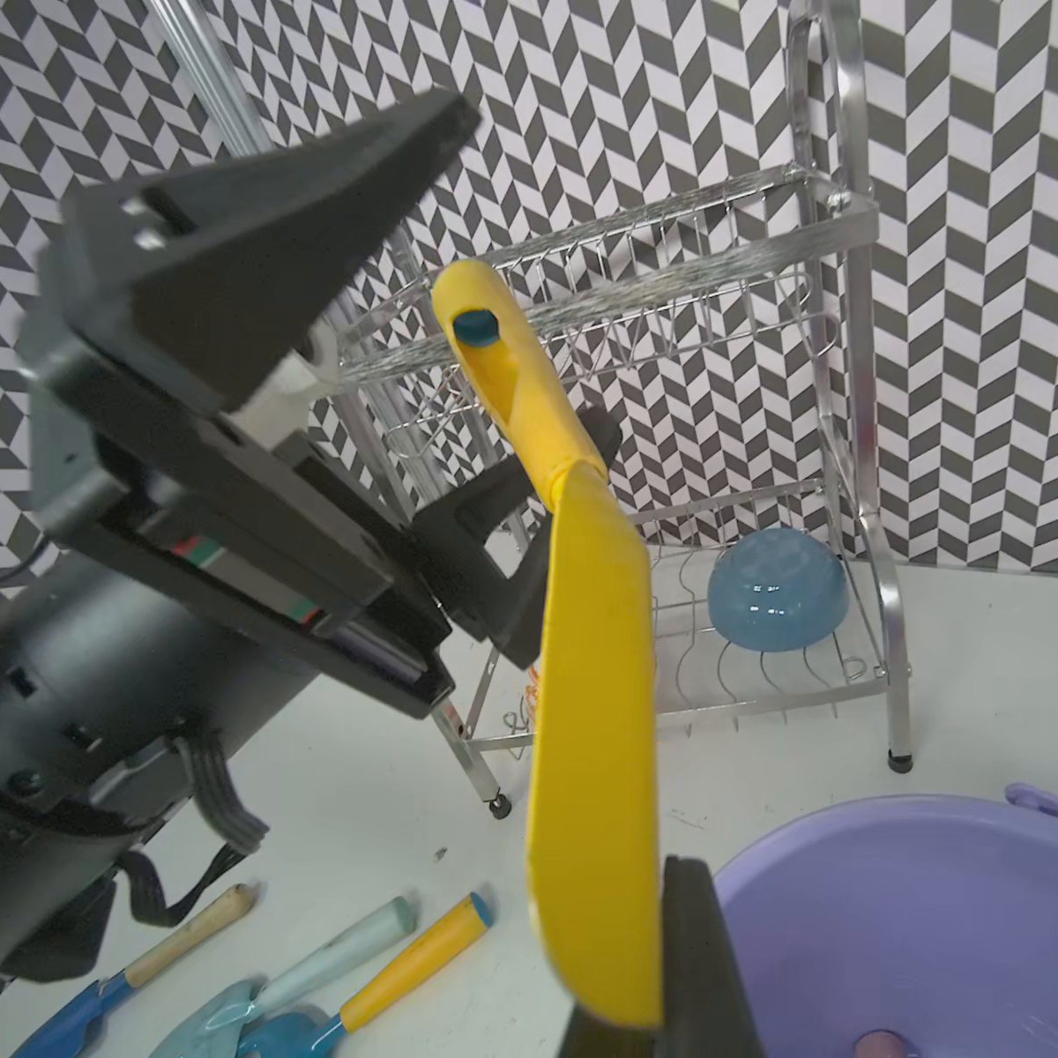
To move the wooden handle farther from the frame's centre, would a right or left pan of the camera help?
Right

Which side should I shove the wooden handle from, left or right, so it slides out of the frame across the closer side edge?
Right

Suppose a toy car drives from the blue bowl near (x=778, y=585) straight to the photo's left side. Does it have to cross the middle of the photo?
Yes

